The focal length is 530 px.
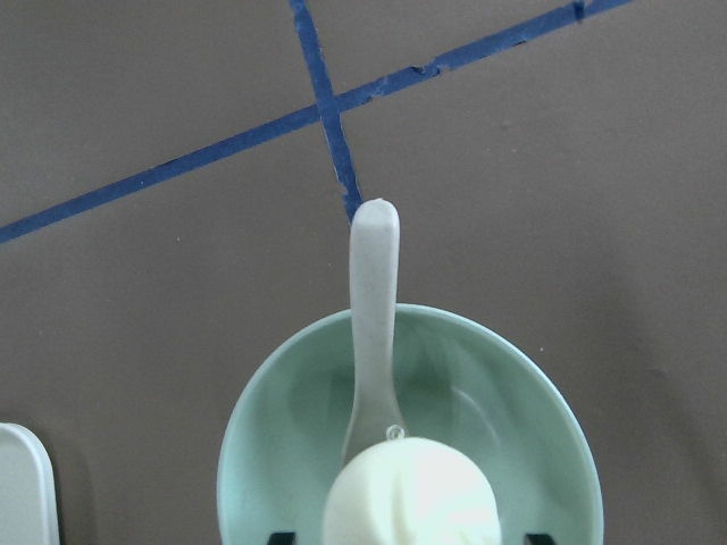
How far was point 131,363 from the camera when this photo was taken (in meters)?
0.286

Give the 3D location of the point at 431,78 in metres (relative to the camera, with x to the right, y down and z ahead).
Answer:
(0.033, -0.095, 0.260)

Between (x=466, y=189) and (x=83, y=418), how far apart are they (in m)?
0.240

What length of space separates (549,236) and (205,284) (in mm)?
175

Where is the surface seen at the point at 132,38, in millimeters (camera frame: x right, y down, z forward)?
(-138, -139, 312)

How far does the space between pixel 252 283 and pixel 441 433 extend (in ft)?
0.393

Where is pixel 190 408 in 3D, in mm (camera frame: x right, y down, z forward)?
(-91, 72, 274)

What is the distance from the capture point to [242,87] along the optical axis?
0.288m

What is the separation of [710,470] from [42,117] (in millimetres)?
397

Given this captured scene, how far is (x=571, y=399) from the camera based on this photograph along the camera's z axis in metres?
0.227

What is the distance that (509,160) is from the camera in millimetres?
246

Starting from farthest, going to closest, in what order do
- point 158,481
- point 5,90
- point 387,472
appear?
point 5,90 → point 158,481 → point 387,472

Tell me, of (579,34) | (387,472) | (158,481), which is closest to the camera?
(387,472)

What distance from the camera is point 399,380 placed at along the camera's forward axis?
23.5 centimetres

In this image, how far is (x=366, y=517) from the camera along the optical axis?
0.175 metres

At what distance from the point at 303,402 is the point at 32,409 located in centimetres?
17.9

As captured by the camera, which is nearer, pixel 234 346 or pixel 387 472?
pixel 387 472

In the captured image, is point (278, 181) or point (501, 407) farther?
point (278, 181)

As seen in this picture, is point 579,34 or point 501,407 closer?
point 501,407

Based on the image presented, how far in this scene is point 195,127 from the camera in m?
0.293

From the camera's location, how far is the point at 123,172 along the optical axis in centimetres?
30.2

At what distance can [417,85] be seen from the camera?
26.1cm

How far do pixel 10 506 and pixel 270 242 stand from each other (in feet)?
0.690
